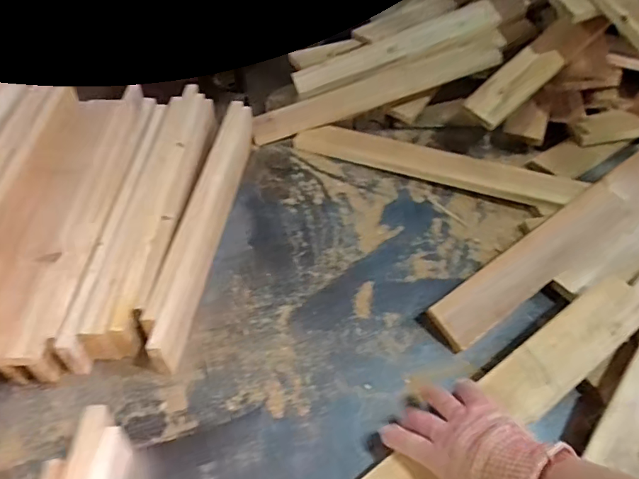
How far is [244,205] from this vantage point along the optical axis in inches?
33.57

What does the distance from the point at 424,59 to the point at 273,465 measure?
81.6 centimetres

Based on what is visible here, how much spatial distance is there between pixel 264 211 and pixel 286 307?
0.200m

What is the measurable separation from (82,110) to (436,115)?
715mm

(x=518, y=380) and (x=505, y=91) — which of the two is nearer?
(x=518, y=380)

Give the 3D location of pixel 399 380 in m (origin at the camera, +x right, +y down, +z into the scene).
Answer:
(0.103, 0.181, 0.632)

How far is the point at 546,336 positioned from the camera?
1.990 feet

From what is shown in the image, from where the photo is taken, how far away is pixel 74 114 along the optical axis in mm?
871

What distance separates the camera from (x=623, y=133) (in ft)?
3.279

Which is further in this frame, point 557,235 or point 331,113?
point 331,113

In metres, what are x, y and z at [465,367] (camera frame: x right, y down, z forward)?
(0.189, 0.165, 0.634)

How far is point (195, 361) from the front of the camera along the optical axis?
648 millimetres

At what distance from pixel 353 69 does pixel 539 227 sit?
50.8 centimetres

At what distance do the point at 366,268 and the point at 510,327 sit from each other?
0.739ft

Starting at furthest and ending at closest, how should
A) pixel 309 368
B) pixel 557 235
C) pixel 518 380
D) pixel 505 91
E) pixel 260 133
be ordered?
pixel 260 133 → pixel 505 91 → pixel 557 235 → pixel 309 368 → pixel 518 380

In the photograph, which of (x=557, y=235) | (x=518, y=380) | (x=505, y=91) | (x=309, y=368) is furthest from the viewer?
(x=505, y=91)

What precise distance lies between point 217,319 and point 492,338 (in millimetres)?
389

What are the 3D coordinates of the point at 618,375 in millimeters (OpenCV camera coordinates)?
(366, 167, 603)

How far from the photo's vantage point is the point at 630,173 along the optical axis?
0.811 m

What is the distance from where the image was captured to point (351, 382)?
631 mm

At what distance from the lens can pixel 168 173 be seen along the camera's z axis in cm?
80.0

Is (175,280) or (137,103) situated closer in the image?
(175,280)

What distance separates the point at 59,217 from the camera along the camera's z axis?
70.0 cm
